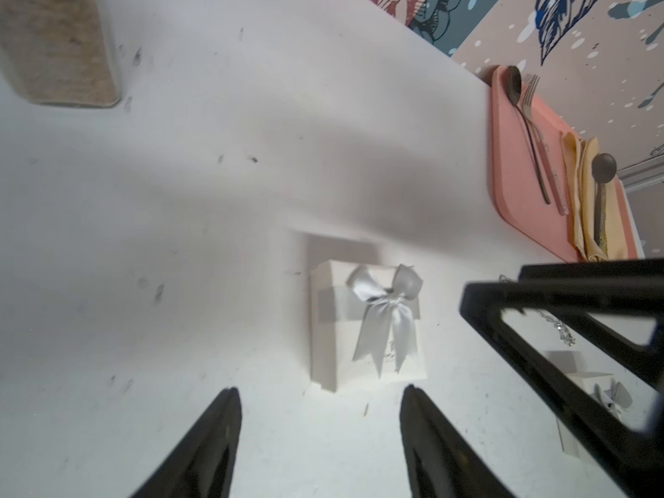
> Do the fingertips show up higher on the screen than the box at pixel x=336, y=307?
no
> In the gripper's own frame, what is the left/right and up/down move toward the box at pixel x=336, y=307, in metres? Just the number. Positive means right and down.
0.010, 0.024
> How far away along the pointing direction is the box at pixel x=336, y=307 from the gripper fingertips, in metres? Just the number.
0.076
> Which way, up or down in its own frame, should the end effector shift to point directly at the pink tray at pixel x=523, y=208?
down
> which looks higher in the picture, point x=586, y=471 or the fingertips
the fingertips
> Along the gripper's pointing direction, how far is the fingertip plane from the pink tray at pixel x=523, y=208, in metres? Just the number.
0.295
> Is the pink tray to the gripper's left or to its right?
right
